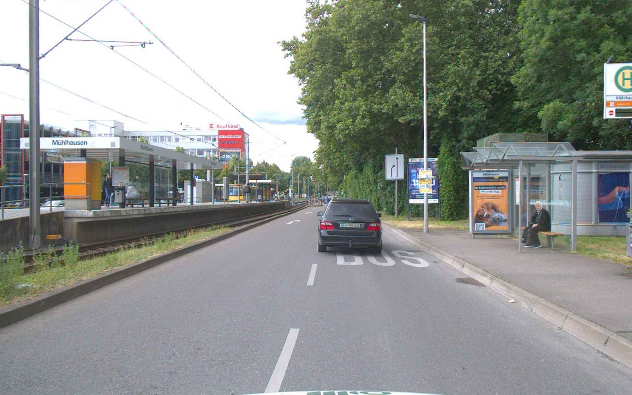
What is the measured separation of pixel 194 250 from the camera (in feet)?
47.3

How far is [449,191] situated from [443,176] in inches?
35.3

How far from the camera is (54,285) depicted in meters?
8.25

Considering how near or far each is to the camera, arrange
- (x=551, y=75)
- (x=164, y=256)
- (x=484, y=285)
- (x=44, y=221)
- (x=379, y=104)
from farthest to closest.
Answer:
(x=379, y=104) > (x=551, y=75) > (x=44, y=221) > (x=164, y=256) > (x=484, y=285)

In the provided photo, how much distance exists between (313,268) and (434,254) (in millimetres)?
4729

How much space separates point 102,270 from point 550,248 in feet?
35.9

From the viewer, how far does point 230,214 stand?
41.0 metres

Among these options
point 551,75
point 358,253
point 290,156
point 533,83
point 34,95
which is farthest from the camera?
point 290,156

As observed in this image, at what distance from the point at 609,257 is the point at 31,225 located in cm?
1550

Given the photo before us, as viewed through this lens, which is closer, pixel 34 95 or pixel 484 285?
pixel 484 285

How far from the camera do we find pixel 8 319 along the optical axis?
20.2 ft

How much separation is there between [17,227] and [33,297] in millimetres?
9736

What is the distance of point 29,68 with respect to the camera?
15735 mm

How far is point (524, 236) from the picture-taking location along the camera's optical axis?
1328cm

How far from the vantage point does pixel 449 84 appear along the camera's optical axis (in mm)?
31990

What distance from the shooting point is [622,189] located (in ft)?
62.4

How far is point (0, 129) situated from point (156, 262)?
74928mm

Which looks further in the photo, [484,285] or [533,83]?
[533,83]

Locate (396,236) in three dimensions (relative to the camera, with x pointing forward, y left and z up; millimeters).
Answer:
(21356, -3027, -1612)

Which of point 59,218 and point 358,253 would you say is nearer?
point 358,253

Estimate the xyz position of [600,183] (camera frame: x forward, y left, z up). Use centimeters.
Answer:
(1904, -1000, 38)

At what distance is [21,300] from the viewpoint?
6.96m

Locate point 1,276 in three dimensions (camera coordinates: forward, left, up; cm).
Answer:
(729, 439, -108)
